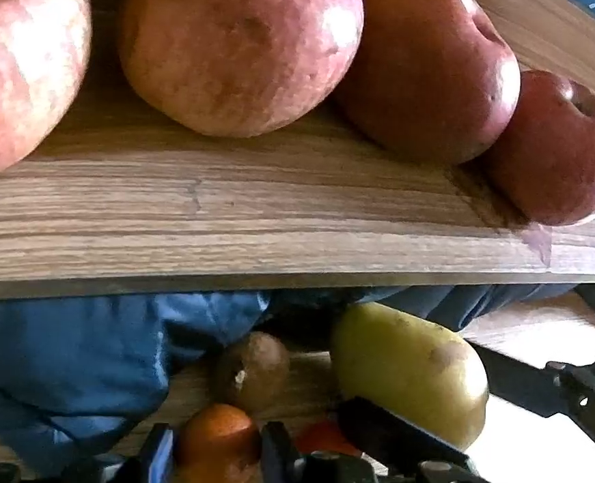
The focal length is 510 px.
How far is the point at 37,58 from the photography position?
0.286 feet

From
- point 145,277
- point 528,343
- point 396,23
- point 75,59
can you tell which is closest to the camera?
point 75,59

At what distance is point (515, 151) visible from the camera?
0.586ft

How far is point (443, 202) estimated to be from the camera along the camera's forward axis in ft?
0.600

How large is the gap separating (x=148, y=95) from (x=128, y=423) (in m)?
0.106

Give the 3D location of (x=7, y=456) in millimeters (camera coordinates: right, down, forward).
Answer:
(-95, 70, 136)

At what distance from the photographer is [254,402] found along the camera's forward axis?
168mm

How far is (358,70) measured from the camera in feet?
0.506

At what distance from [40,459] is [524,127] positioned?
0.206 meters

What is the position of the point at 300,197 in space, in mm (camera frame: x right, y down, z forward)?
(1, -13, 153)

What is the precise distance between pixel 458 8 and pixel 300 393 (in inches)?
6.03

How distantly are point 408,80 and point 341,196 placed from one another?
43 millimetres

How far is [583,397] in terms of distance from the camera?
160mm

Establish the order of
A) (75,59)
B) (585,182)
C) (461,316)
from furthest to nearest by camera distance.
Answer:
(461,316), (585,182), (75,59)

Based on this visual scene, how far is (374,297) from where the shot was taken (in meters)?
0.180

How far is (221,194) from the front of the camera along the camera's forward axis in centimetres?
14.1

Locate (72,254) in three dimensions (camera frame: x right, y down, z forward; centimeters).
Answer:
(-5.4, 0.2, 11.5)

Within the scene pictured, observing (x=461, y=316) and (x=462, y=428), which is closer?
(x=462, y=428)

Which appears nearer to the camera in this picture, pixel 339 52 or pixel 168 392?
pixel 339 52

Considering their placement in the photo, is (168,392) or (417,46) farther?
(168,392)

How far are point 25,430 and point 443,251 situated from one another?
152 millimetres

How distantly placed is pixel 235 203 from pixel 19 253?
0.198 feet

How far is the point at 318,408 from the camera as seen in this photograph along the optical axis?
19.4 centimetres
